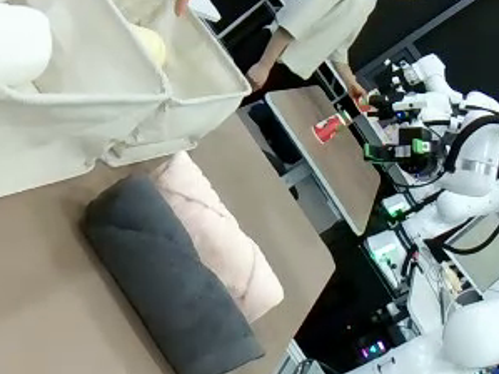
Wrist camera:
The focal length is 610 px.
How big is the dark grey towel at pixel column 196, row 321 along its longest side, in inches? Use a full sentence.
The estimate for the length of the dark grey towel at pixel column 196, row 321 is 8.0 inches.

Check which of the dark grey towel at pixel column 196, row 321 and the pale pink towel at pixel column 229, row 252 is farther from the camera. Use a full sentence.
From the camera's viewpoint, the farther of the dark grey towel at pixel column 196, row 321 and the pale pink towel at pixel column 229, row 252 is the pale pink towel.

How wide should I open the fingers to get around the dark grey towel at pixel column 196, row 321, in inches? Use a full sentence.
Edge to edge, the dark grey towel at pixel column 196, row 321 spans 3.0 inches.

